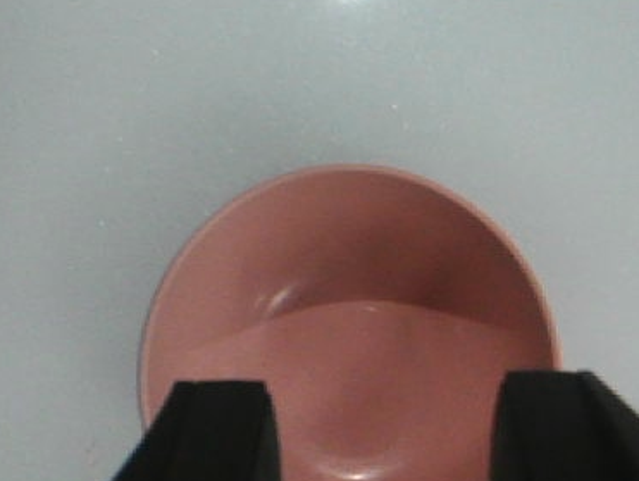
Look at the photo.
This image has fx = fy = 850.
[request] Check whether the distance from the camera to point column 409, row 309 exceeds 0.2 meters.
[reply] yes
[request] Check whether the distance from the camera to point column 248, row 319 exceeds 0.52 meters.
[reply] no
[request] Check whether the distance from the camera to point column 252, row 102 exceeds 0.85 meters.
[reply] no
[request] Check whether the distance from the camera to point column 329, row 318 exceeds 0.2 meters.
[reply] yes
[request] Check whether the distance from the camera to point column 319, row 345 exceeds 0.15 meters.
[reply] yes
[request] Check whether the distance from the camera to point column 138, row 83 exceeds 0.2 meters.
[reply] yes
